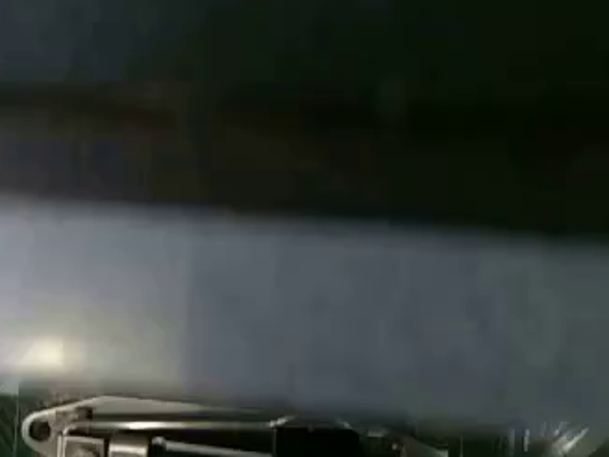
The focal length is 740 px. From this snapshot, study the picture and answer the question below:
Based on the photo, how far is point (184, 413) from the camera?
176 mm

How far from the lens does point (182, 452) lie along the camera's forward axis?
17.6cm

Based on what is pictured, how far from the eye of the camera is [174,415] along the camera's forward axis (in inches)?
6.91

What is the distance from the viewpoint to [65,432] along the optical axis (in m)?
0.177

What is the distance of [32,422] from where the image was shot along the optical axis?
0.179m

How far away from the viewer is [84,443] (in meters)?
0.177

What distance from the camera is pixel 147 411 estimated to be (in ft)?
0.575

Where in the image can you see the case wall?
(271, 284)
